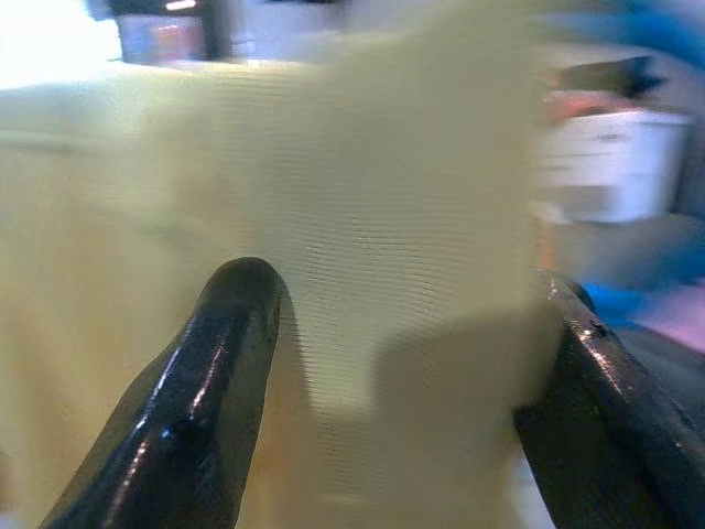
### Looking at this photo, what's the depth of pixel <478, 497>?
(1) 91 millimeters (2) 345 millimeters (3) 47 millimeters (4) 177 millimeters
1

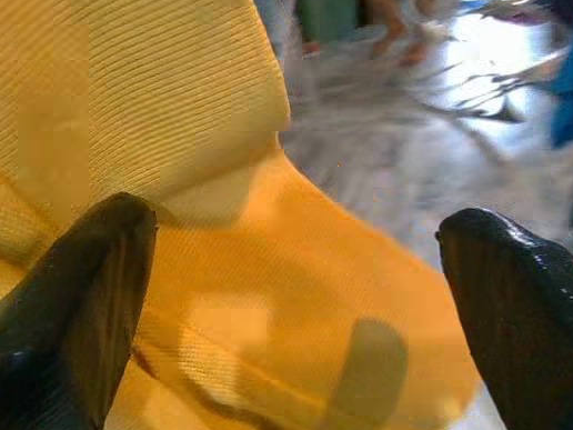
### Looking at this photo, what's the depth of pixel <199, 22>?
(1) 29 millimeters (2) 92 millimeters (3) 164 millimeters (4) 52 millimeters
2

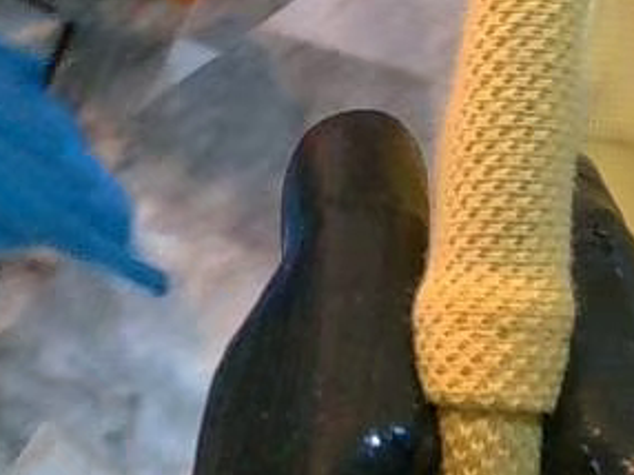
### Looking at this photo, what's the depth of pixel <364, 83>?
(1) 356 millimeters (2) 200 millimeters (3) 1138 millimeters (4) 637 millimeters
3

